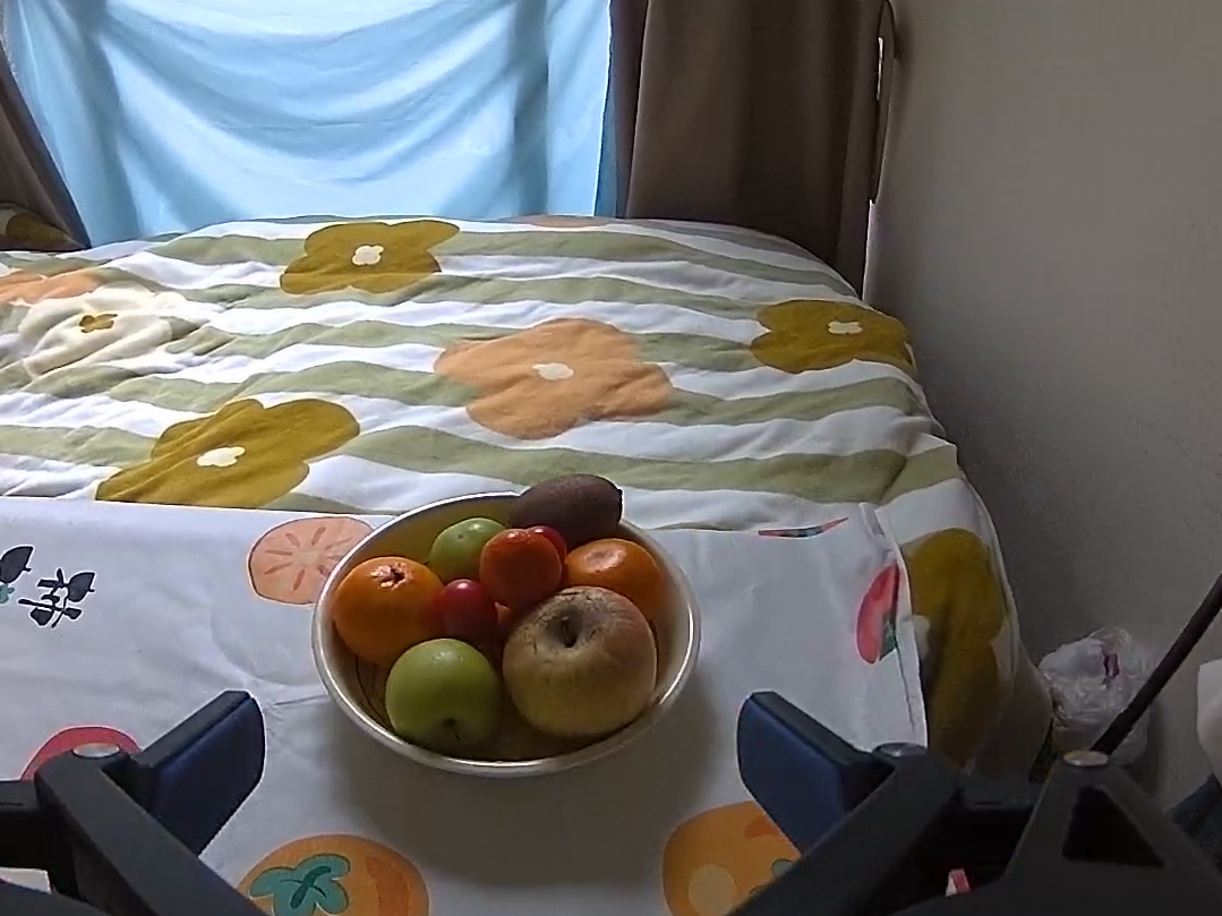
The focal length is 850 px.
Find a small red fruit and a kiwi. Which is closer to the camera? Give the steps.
Small red fruit: pixel (523, 566), depth: about 40.6 cm
Kiwi: pixel (580, 505), depth: about 46.6 cm
Depths: 40.6 < 46.6
Closer to the camera: small red fruit
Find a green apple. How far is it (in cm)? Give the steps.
Position in the image: (441, 694)
Endpoints: (388, 676), (499, 713)
Span in the image = sqrt((499 - 388)^2 + (713 - 676)^2) = 117 px
Actual span: about 5.5 cm
Depth = focal length * actual span / span in the image = 850 * 5.5 / 117 = 40.0 cm
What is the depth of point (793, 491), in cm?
83.7
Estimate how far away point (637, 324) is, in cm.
113.3
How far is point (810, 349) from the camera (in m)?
1.058
